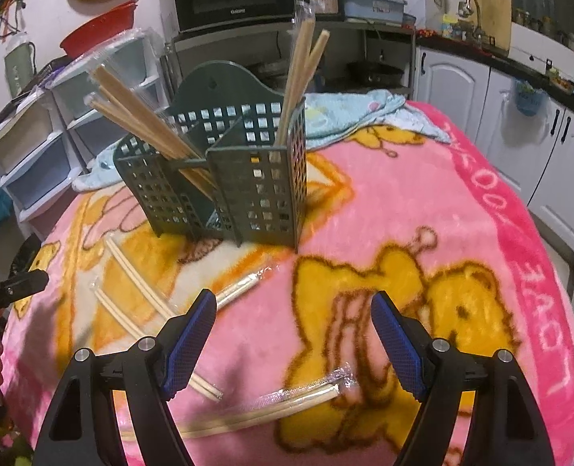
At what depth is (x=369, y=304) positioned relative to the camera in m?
0.18

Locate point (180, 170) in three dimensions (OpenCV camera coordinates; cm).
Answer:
(-9.0, -5.3, 19.2)

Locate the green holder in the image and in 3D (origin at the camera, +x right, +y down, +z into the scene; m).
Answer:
(231, 176), at (-0.042, -0.043, 0.182)

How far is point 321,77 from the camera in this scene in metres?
0.84

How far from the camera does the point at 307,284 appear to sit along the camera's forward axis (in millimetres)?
205

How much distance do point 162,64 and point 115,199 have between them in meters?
0.56

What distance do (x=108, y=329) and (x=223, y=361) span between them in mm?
131

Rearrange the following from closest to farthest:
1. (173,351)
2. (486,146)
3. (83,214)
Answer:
(173,351) → (83,214) → (486,146)

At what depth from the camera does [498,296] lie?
16.2cm

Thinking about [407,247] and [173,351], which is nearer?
[173,351]

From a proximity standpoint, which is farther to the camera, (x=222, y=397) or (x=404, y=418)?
(x=222, y=397)

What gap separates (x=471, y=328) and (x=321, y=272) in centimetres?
14.3

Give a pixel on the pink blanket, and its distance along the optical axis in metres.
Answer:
[437, 192], 0.261 metres

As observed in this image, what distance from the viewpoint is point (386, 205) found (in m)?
0.26

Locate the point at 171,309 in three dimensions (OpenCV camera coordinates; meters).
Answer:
(-0.104, 0.069, 0.197)

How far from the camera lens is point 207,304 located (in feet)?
0.34

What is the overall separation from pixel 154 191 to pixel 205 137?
7.6cm

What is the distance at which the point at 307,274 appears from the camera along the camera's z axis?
8.31 inches

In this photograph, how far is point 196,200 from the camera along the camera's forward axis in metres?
0.23
